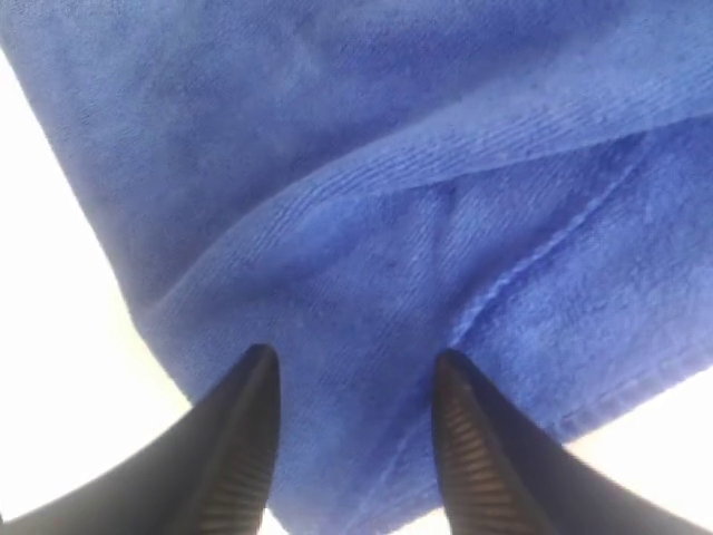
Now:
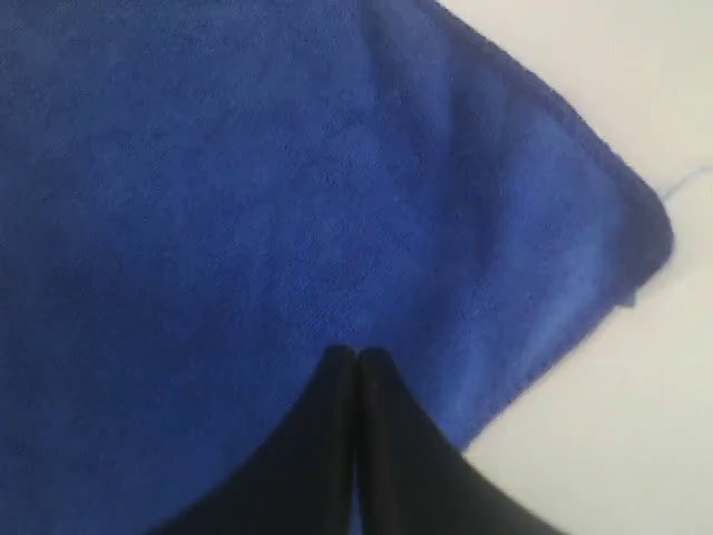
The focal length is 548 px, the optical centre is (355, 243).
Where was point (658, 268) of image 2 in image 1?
out of view
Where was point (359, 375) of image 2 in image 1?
on the gripper
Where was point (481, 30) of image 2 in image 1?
out of view
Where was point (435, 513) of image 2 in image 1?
on the gripper
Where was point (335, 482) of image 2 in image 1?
on the gripper
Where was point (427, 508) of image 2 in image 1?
on the gripper
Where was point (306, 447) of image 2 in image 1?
on the gripper
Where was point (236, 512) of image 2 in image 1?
on the gripper
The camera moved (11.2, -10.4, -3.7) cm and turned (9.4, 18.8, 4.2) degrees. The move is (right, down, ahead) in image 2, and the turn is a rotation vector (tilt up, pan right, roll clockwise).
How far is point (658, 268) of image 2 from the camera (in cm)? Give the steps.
In image 1: out of view, so can't triangulate
Depth ≈ 15.3 cm
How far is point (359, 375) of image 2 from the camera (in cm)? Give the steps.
In image 1: it moves with the camera, so can't triangulate
Depth ≈ 10.1 cm
